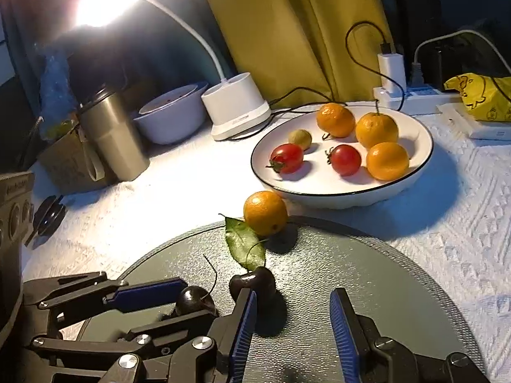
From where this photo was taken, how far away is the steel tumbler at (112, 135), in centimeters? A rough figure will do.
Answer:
30 cm.
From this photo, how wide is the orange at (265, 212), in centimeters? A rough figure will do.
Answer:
3 cm.
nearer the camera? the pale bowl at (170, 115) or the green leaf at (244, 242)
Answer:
The green leaf.
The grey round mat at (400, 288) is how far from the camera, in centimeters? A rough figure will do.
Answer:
14 cm.
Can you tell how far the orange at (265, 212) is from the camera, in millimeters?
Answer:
182 mm.
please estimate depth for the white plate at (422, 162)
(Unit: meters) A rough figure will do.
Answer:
0.18 m.
